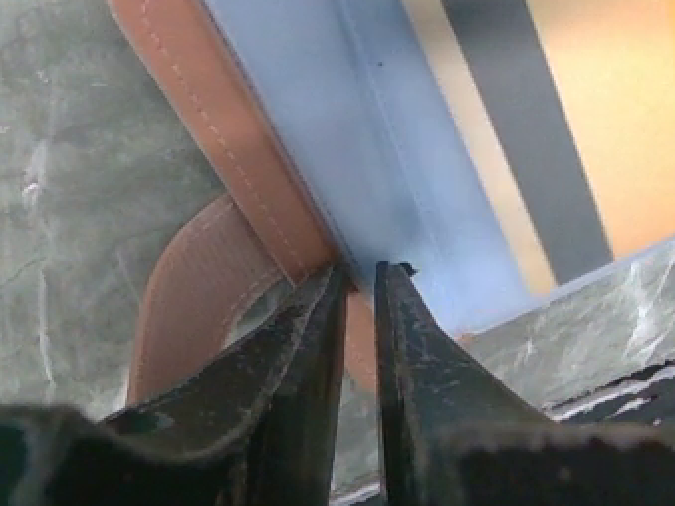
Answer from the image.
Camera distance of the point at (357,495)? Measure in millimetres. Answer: 45 millimetres
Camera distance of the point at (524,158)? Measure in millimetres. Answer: 138 millimetres
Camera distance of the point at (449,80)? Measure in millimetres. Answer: 127 millimetres
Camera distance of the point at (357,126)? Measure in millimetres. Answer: 130 millimetres
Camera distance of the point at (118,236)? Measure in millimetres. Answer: 135 millimetres
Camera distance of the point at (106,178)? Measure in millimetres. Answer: 129 millimetres
